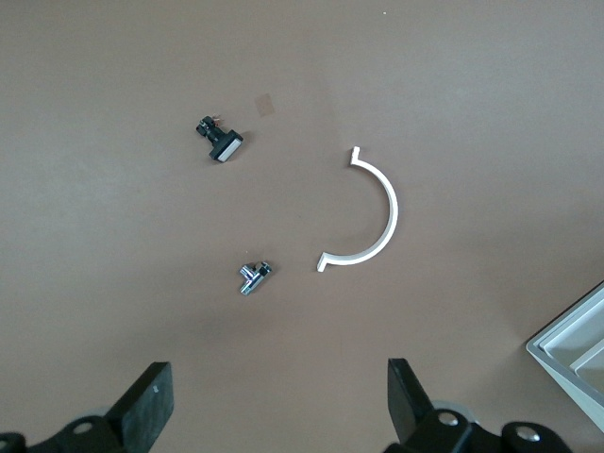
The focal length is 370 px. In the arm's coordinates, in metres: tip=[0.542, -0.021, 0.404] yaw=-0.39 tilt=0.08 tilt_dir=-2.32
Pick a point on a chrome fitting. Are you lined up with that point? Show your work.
Chrome fitting: pixel (254, 276)
Where the gripper would land: (306, 227)
Gap right in the picture ≈ -0.080 m
Gap up in the picture ≈ -0.073 m
Picture right, in the arm's axes = (cos(yaw), sin(yaw)) = (cos(-0.39), sin(-0.39)) = (0.925, -0.380)
Picture up, in the arm's axes = (-sin(yaw), cos(yaw)) = (0.380, 0.925)
Move = gap right × picture right + gap up × picture up = -0.080 × (0.925, -0.380) + (-0.073) × (0.380, 0.925) = (-0.102, -0.037) m
Goal = tip + move = (0.542, -0.021) + (-0.102, -0.037) = (0.440, -0.058) m
Length of the move = √((-0.102)² + (-0.037)²) = 0.109 m
Lined up (within 0.02 m)? 0.109 ≥ 0.02, so no
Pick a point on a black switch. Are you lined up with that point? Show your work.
Black switch: pixel (219, 140)
Where the gripper would land: (306, 227)
Gap right in the picture ≈ -0.122 m
Gap up in the picture ≈ 0.133 m
Picture right, in the arm's axes = (cos(yaw), sin(yaw)) = (cos(-0.39), sin(-0.39)) = (0.925, -0.380)
Picture up, in the arm's axes = (-sin(yaw), cos(yaw)) = (0.380, 0.925)
Move = gap right × picture right + gap up × picture up = -0.122 × (0.925, -0.380) + 0.133 × (0.380, 0.925) = (-0.062, 0.169) m
Goal = tip + move = (0.542, -0.021) + (-0.062, 0.169) = (0.480, 0.148) m
Length of the move = √((-0.062)² + 0.169²) = 0.180 m
Lined up (within 0.02 m)? 0.180 ≥ 0.02, so no
